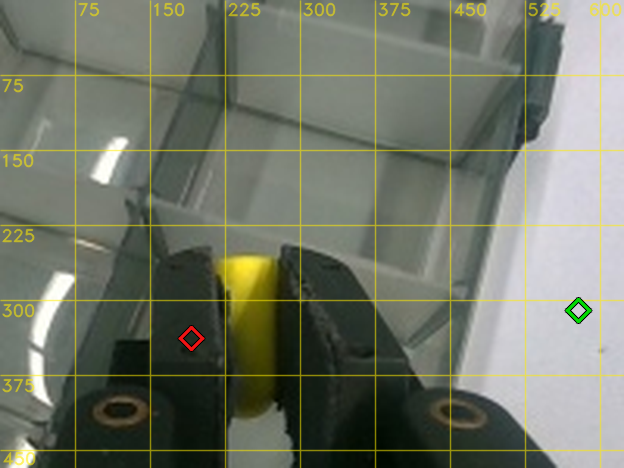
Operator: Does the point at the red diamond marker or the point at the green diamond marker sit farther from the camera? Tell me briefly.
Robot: The point at the green diamond marker is farther.
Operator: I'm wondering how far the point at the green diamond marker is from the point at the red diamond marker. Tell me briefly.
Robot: It's about 0.123 metres.
